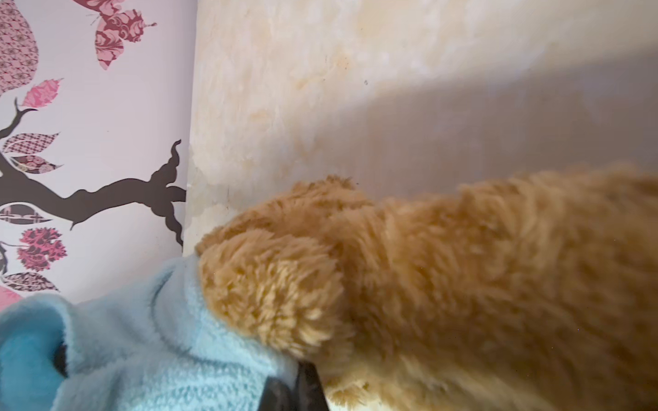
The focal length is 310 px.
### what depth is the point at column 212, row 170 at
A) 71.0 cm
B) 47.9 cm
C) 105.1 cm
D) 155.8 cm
B) 47.9 cm

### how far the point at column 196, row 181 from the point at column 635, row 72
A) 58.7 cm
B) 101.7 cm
A) 58.7 cm

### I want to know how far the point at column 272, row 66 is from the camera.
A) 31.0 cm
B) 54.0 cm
A) 31.0 cm

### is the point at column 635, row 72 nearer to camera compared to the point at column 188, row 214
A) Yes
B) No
A) Yes

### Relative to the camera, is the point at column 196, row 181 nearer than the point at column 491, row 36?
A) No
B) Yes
A) No

